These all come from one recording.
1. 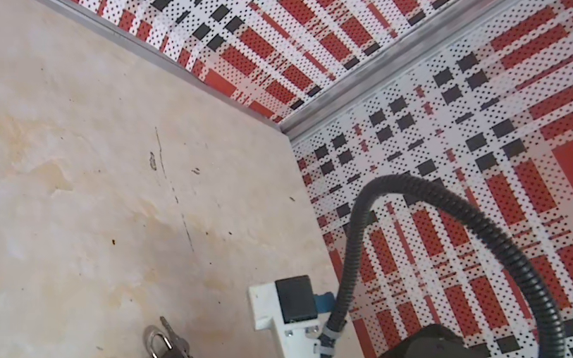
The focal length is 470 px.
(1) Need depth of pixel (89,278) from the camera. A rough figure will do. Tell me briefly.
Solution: Somewhere near 35 cm.
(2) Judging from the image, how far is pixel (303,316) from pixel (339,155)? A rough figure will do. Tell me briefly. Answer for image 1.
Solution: About 57 cm.
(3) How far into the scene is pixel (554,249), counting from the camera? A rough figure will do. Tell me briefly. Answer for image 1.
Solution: Maybe 73 cm.
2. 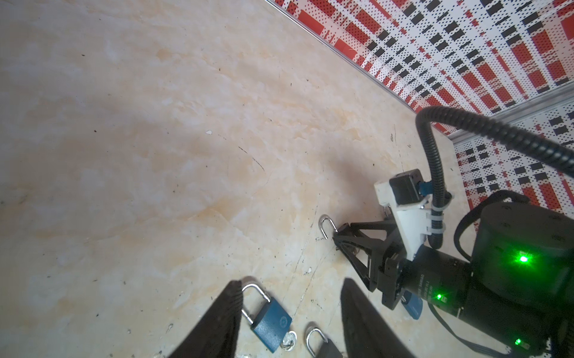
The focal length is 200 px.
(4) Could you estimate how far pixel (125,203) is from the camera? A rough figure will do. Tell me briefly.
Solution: Looks like 20 cm.
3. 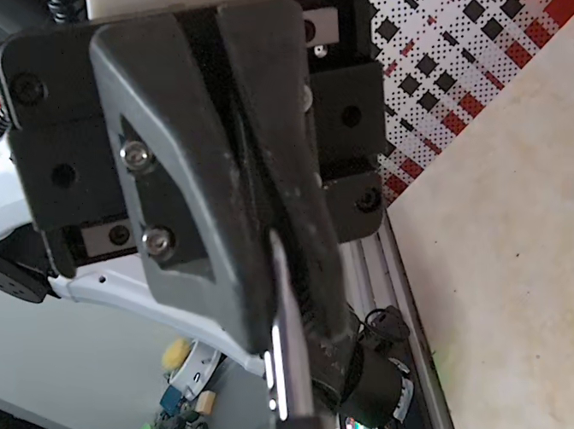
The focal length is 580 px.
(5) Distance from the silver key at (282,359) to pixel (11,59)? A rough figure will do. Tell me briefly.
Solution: Estimated: 9 cm.
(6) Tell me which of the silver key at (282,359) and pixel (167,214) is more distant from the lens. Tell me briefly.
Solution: It would be pixel (167,214).
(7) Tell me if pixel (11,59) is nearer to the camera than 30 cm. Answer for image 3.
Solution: Yes
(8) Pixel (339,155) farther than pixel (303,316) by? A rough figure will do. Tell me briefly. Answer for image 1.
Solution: Depth difference is 55 cm.
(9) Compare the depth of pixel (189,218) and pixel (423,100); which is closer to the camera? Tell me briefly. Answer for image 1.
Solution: It's pixel (189,218).
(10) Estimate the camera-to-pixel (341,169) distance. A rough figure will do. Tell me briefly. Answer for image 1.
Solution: Its depth is about 89 cm.
